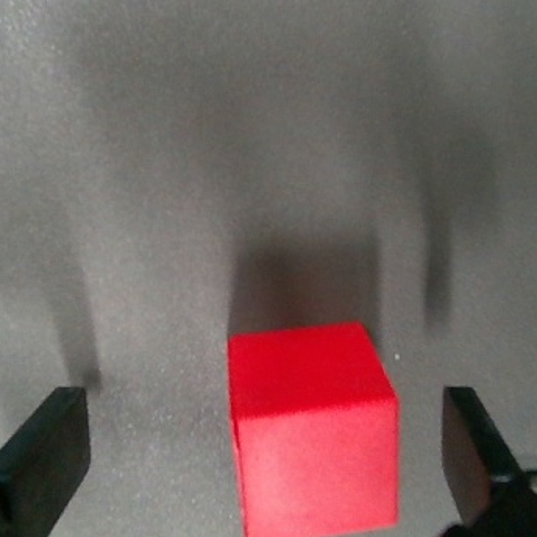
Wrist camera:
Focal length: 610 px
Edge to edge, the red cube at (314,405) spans 0.036 meters.
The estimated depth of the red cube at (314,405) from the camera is 0.129 meters.
